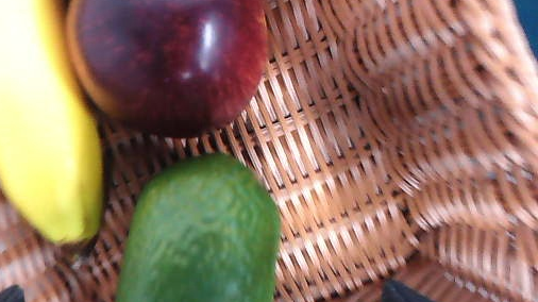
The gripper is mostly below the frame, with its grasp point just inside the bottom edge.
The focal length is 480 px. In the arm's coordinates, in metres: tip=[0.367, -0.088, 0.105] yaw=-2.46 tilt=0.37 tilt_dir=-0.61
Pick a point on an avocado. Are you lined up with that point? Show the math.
Avocado: pixel (198, 277)
Where the gripper would land: (215, 281)
Offset right in the picture ≈ -0.006 m
Offset up in the picture ≈ 0.001 m
Picture right, in the arm's axes = (cos(yaw), sin(yaw)) = (cos(-2.46), sin(-2.46)) = (-0.777, -0.630)
Picture up, in the arm's axes = (-sin(yaw), cos(yaw)) = (0.630, -0.777)
Move = offset right · picture right + offset up · picture up = -0.006 · (-0.777, -0.630) + 0.001 · (0.630, -0.777) = (0.005, 0.003) m
Target = tip + move = (0.367, -0.088) + (0.005, 0.003) = (0.372, -0.085) m
Length of the move = √(0.005² + 0.003²) = 0.006 m
Lined up (within 0.02 m)? 0.006 < 0.02, so yes
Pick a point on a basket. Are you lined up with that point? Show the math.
Basket: pixel (357, 137)
Where the gripper would land: (215, 281)
Offset right in the picture ≈ 0.049 m
Offset up in the picture ≈ 0.045 m
Picture right, in the arm's axes = (cos(yaw), sin(yaw)) = (cos(-2.46), sin(-2.46)) = (-0.777, -0.630)
Picture up, in the arm's axes = (-sin(yaw), cos(yaw)) = (0.630, -0.777)
Move = offset right · picture right + offset up · picture up = 0.049 · (-0.777, -0.630) + 0.045 · (0.630, -0.777) = (-0.010, -0.066) m
Target = tip + move = (0.367, -0.088) + (-0.010, -0.066) = (0.357, -0.154) m
Length of the move = √((-0.010)² + (-0.066)²) = 0.067 m
Lined up (within 0.02 m)? 0.067 ≥ 0.02, so no
